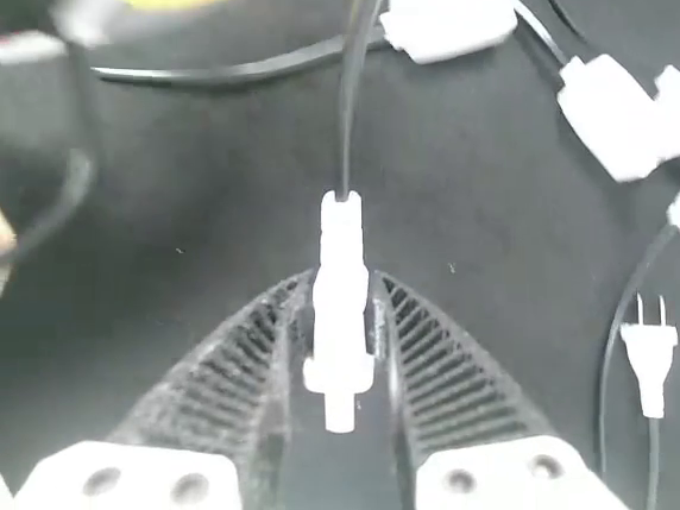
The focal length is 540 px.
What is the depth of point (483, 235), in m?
0.26
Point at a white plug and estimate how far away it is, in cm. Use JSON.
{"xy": [650, 344], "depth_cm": 25.8}
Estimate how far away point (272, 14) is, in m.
0.25
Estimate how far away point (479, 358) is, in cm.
9.9
